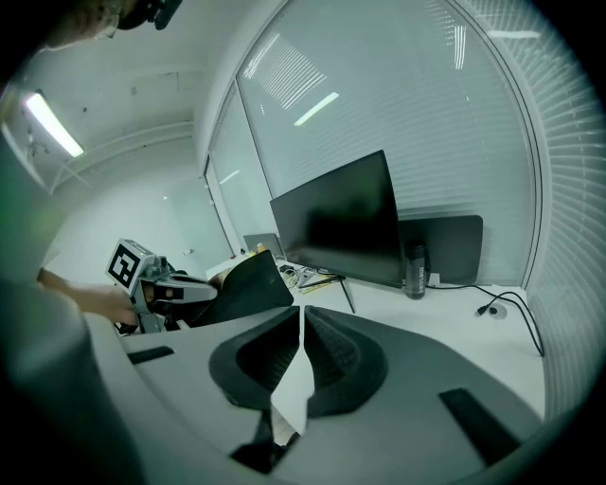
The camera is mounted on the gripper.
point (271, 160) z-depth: 83.7 centimeters
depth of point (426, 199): 37.5 centimeters
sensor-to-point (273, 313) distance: 9.4 centimeters
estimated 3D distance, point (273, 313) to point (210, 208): 314.4 centimeters
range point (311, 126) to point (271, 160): 37.2 centimeters
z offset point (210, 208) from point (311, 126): 198.9 centimeters
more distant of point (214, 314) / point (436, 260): point (436, 260)
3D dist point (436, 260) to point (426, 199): 20.5 centimeters
